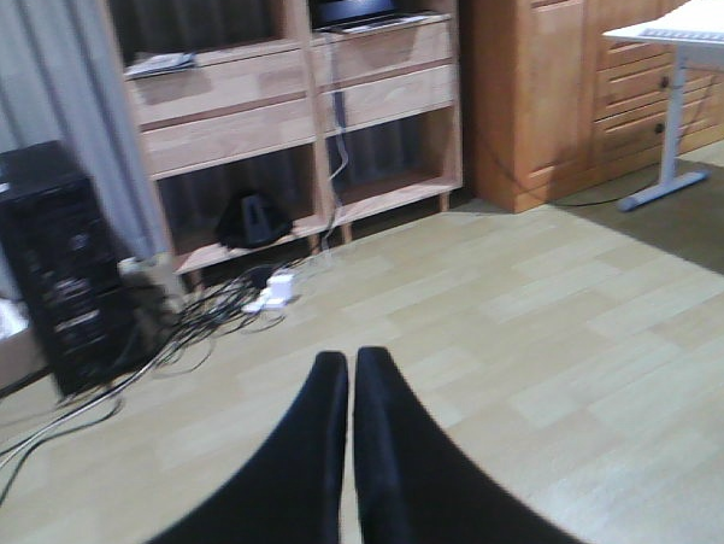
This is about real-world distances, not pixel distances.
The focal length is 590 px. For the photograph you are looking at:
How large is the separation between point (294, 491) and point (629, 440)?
1.41 meters

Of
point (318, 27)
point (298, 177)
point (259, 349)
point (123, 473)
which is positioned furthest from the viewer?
point (298, 177)

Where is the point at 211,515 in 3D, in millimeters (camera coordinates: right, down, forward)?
(-17, 27, 67)

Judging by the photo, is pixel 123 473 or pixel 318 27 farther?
pixel 318 27

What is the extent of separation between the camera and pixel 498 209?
7.932ft

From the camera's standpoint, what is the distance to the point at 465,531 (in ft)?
0.21

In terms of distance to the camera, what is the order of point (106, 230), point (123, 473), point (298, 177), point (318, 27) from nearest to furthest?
point (123, 473) → point (106, 230) → point (318, 27) → point (298, 177)

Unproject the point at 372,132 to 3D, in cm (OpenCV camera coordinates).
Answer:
(4.6, -59.8, 252.3)

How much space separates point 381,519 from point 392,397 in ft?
0.10

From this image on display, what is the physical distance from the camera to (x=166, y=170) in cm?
184.9

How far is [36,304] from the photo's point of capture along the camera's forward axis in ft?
5.01

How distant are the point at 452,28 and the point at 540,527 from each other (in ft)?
7.38

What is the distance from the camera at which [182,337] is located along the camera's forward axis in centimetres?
186.2

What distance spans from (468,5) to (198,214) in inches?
50.67

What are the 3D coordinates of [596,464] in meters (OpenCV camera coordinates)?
(0.481, 0.394, 1.268)

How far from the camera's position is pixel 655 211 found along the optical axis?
2236 mm

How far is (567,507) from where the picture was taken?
119.1 cm

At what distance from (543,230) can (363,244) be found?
66.9 centimetres

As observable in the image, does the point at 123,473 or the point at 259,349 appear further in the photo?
the point at 259,349

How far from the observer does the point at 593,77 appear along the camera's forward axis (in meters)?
2.28

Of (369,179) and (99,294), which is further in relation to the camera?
(369,179)

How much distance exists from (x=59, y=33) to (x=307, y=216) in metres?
1.03

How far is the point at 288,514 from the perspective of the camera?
2.64 inches
